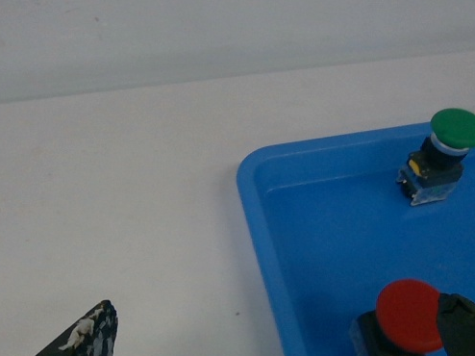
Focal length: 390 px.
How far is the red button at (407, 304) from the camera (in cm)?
19.5
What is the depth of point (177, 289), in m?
0.274
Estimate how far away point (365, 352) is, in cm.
22.7
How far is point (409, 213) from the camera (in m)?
0.314
